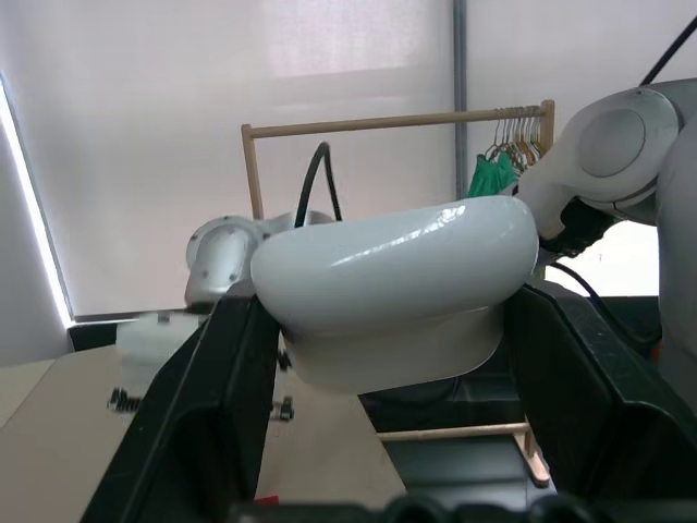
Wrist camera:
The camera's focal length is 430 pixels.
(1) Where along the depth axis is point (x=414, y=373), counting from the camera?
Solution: 3.9 inches
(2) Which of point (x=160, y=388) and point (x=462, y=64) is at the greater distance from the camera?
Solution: point (x=462, y=64)
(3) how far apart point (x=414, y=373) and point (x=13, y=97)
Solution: 54.2 inches
